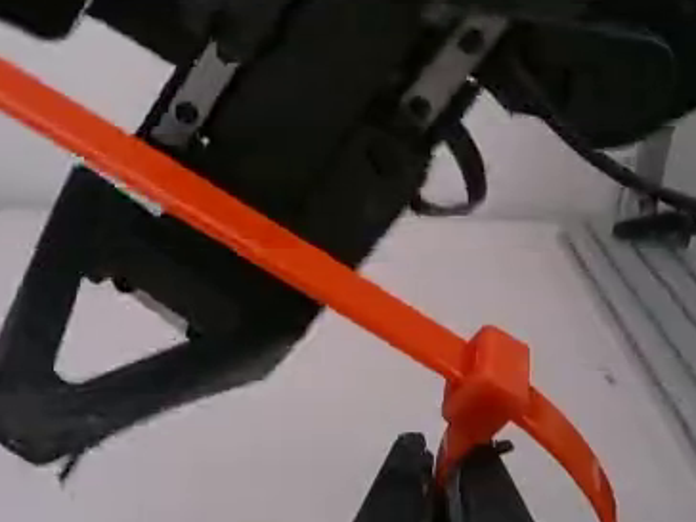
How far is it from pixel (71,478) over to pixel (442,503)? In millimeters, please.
Approximately 523 mm.
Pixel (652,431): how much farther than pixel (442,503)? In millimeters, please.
Just about 515 mm.
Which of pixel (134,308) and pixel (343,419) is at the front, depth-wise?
Pixel (343,419) is nearer the lens.
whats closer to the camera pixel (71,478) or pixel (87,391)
Looks like pixel (87,391).
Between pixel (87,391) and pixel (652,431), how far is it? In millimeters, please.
Approximately 555 mm.
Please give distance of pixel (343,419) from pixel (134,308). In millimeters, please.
The distance is about 253 mm.
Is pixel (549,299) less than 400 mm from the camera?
No.
